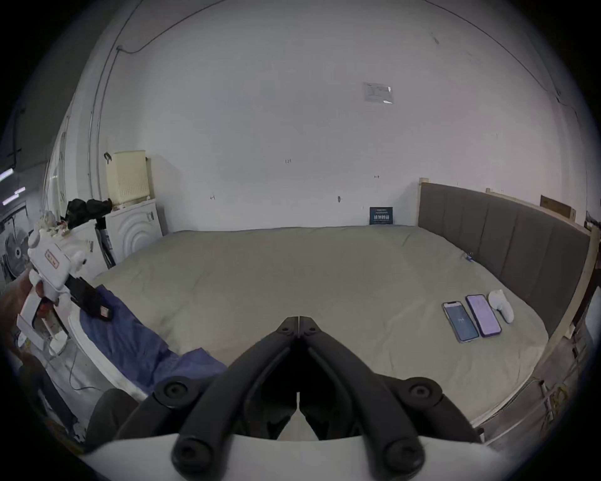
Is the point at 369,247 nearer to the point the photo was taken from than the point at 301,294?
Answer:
No
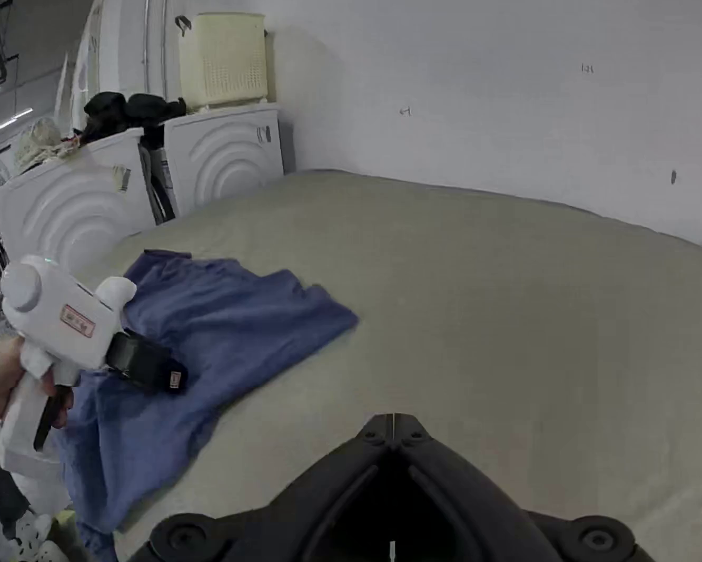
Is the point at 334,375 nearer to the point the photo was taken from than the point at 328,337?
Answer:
Yes
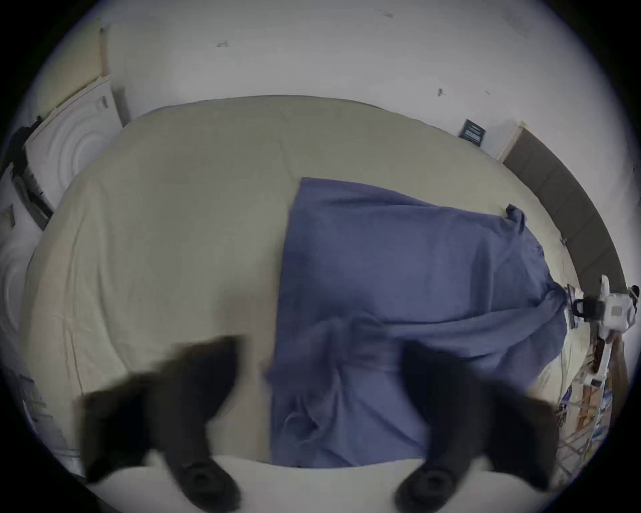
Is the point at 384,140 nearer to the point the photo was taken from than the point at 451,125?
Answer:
Yes
